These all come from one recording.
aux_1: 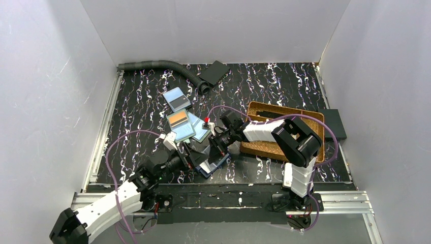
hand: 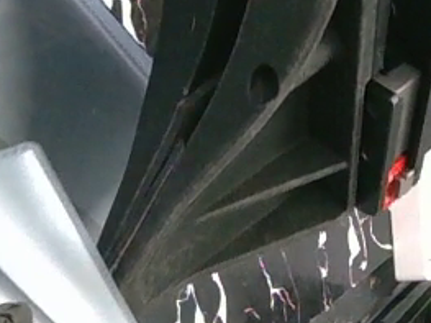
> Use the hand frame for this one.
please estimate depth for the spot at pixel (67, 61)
From where the picture was taken, the spot at pixel (67, 61) is about 21.1 cm away.
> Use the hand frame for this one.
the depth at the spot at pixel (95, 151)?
The distance between the camera and the spot at pixel (95, 151) comes out to 22.3 cm.
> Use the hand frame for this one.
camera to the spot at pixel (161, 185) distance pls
In camera coordinates, the spot at pixel (161, 185) has a depth of 18.0 cm.
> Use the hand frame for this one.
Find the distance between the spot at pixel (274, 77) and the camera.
The z-distance from the camera to the spot at pixel (274, 77) is 16.5 cm.
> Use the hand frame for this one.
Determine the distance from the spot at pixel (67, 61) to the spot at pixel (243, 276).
Taking depth into account, the spot at pixel (67, 61) and the spot at pixel (243, 276) are 15.1 cm apart.
